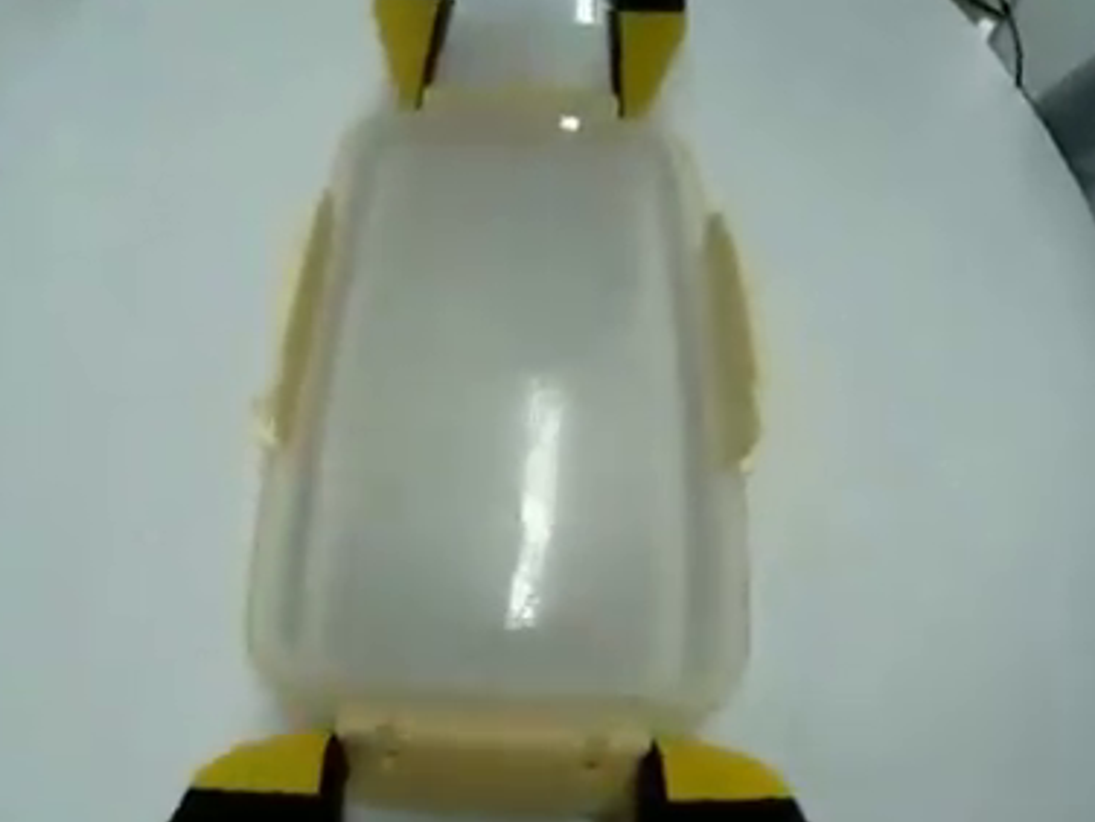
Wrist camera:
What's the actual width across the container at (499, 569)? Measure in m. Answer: Something like 0.111 m.
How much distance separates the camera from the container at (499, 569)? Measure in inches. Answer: Close to 4.9 in.
